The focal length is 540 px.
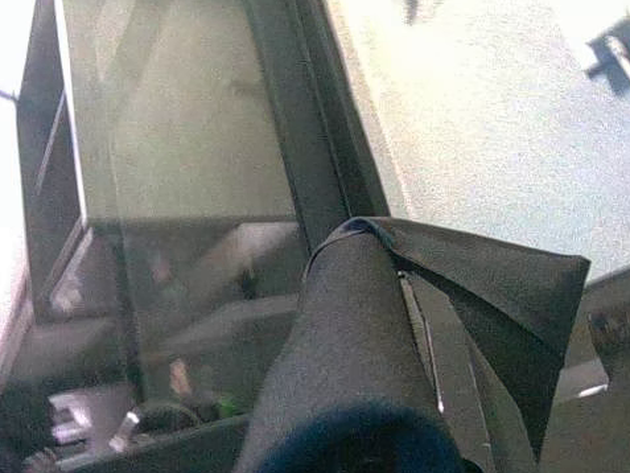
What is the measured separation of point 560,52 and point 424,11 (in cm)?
19.8

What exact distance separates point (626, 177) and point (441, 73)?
0.818ft

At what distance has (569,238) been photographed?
1.643 ft

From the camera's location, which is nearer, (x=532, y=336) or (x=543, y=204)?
(x=532, y=336)

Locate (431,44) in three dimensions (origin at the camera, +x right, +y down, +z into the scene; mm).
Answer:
(137, -227, 621)

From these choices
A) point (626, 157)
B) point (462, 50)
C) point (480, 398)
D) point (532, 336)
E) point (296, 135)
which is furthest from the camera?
point (296, 135)

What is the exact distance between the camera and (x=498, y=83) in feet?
1.813

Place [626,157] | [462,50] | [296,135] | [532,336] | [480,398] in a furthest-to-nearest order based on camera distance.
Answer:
[296,135], [462,50], [626,157], [532,336], [480,398]

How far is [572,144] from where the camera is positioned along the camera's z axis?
48.7 cm

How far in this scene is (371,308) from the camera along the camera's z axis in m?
0.078

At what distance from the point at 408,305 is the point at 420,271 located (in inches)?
1.05

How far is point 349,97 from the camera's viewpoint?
741 mm

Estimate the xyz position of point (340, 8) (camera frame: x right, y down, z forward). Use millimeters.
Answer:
(36, -325, 751)

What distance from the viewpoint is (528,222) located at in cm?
54.3

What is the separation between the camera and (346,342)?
7.2 centimetres

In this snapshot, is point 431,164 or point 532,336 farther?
point 431,164

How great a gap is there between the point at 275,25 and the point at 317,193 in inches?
10.18

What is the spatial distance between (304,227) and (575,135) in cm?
36.5

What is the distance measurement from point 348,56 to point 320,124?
10.3 cm

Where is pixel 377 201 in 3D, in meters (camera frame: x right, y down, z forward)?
(0.082, -0.046, 0.703)

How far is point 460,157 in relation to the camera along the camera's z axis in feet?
2.010

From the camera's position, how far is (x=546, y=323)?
0.111 metres

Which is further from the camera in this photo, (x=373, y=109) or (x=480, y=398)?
(x=373, y=109)
